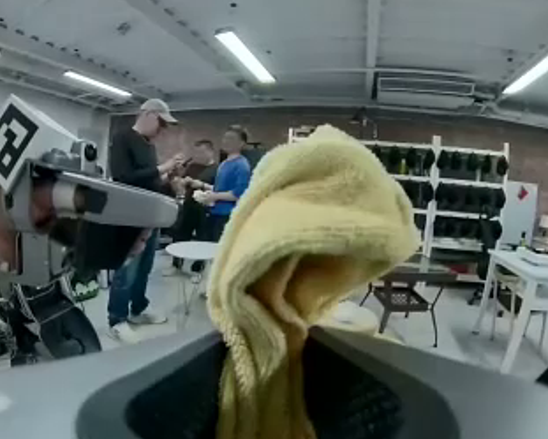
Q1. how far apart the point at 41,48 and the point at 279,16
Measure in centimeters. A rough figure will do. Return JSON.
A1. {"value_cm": 318}

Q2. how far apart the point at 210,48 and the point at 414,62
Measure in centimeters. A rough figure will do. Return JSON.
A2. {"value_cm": 244}

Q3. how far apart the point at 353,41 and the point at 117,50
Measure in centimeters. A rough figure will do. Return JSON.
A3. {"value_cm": 301}

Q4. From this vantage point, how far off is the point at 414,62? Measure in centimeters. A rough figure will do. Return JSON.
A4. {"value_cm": 251}

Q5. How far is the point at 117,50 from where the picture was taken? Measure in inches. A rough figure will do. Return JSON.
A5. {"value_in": 110}

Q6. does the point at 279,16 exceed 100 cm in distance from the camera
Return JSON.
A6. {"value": true}

